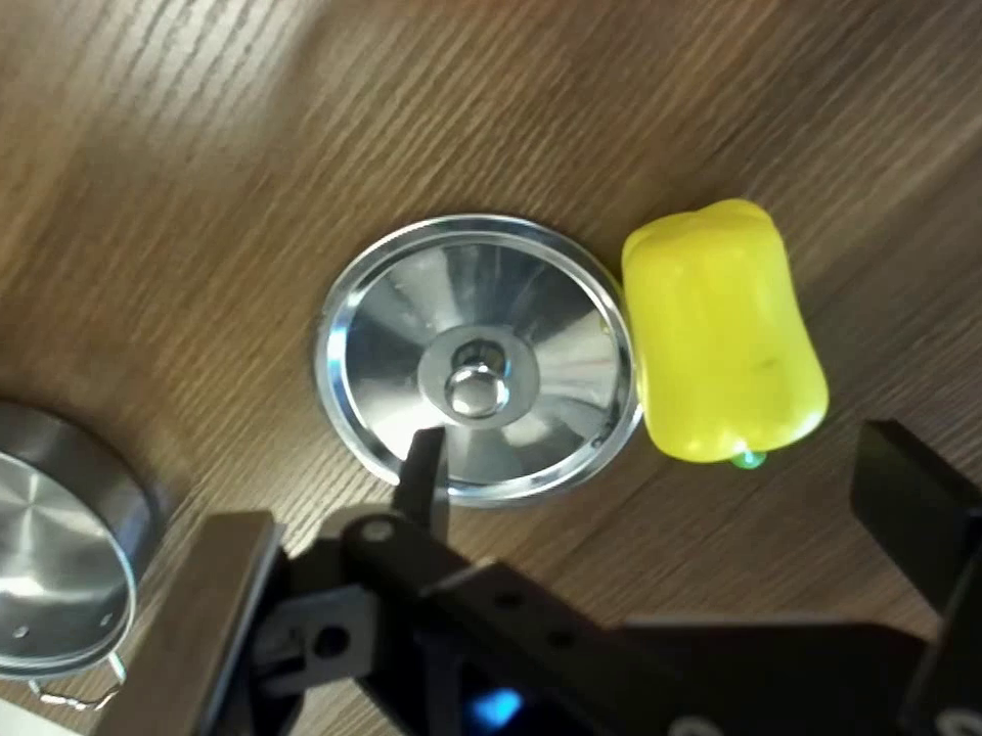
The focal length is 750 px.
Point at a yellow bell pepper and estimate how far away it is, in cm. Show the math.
Location: (729, 374)
Edges: (679, 214), (752, 456)
Apparent size = √((752 − 679)² + (456 − 214)²) = 253 px
True size ≈ 6.5 cm
Depth = focal length × true size ÷ apparent size = 750 × 6.5 ÷ 253 = 19.3 cm
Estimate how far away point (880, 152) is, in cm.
19.0
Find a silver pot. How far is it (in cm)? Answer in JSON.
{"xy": [16, 514], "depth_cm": 26.4}
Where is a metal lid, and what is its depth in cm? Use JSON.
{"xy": [475, 343], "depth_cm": 22.0}
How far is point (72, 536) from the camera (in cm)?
26.6
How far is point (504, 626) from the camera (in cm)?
8.6
